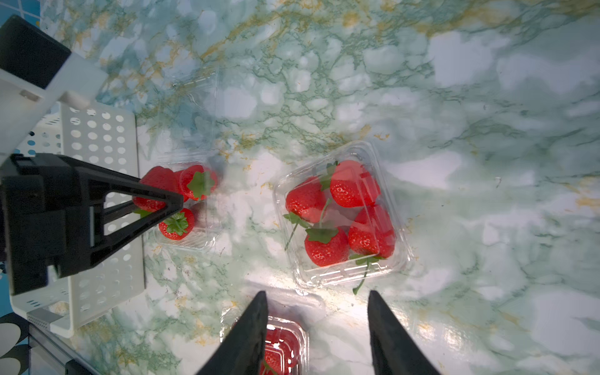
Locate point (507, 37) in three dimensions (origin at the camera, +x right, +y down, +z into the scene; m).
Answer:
(0.150, -0.105, 0.160)

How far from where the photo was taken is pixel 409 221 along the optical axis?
0.610 ft

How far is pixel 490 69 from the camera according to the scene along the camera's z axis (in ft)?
0.539

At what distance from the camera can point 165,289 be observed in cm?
31.6

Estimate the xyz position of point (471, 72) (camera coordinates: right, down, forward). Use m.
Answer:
(0.128, -0.084, 0.169)

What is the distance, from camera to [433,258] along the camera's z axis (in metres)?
0.180

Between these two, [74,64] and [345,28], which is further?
[345,28]

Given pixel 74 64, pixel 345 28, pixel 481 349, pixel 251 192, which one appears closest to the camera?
pixel 74 64

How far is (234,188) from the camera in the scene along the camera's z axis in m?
0.256

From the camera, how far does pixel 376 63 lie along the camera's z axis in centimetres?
19.4

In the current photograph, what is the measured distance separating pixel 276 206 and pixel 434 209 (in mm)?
154

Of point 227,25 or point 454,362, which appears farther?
point 227,25

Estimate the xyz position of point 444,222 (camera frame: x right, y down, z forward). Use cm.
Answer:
(11.2, 3.1, 17.6)

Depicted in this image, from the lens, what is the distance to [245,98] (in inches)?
9.79

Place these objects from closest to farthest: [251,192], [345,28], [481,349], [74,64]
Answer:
[74,64]
[481,349]
[345,28]
[251,192]

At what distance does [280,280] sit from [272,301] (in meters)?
0.027

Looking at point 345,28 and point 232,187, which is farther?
point 232,187

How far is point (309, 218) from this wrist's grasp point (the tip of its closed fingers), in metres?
0.090

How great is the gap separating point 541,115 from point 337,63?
165mm

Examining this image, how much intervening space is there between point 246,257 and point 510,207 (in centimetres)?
25.8

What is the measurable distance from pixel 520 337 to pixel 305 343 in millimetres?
184

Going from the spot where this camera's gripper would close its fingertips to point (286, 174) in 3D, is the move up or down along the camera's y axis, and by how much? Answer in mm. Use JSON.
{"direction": "up", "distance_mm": 60}

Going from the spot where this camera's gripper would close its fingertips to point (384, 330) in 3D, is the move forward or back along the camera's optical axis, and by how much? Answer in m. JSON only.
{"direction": "back", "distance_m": 0.024}

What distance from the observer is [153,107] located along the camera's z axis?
1.028 feet

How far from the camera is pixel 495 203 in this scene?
0.164 metres

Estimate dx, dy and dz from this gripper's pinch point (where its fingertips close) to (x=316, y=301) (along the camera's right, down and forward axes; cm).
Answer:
(0.5, 6.4, 12.4)

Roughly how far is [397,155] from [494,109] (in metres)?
0.076
